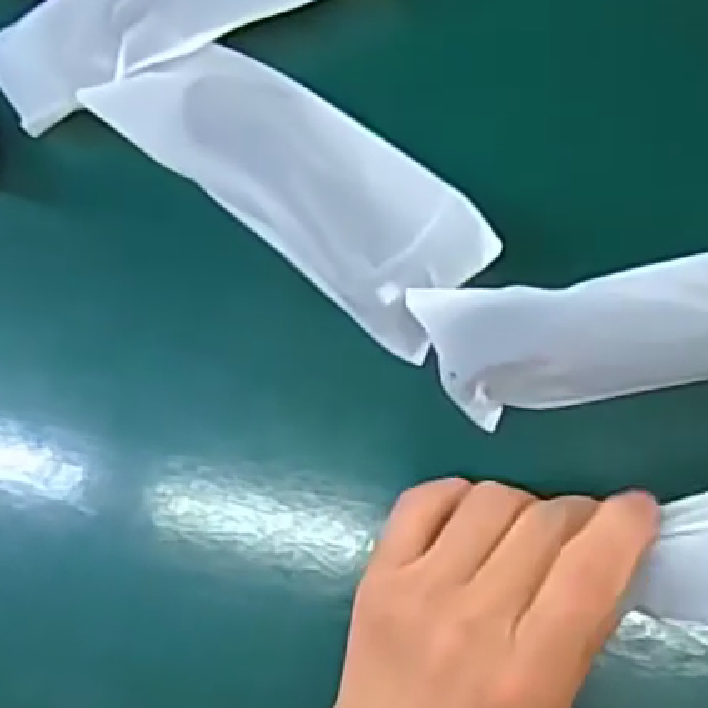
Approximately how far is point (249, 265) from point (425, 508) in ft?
0.418

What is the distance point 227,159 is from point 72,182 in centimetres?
7.3

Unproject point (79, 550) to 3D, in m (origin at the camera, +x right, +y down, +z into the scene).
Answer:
(-0.101, 0.072, 0.379)

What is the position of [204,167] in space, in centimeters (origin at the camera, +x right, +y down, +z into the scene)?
(-5.5, -6.9, 37.1)

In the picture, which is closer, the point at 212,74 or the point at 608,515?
the point at 608,515

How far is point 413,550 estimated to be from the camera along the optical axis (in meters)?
0.322

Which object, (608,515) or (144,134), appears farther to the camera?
(144,134)

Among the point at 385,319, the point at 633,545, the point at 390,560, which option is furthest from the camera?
the point at 385,319

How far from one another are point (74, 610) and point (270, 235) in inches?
6.13

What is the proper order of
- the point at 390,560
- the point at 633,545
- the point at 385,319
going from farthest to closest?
the point at 385,319, the point at 390,560, the point at 633,545

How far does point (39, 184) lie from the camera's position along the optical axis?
0.401 m

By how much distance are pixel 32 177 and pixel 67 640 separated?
177 millimetres

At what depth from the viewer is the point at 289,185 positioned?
363mm

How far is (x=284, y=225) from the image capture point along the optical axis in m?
0.369

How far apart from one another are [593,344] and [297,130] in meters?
0.128

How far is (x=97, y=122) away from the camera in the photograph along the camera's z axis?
0.381 m

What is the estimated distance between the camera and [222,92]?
1.195 ft

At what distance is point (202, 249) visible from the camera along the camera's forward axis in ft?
1.306

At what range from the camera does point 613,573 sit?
282mm

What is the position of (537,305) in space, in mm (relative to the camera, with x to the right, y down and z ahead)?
(63, -17, 346)

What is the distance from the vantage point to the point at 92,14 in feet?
1.205

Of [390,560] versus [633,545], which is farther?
[390,560]

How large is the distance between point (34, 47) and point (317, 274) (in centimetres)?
13.2
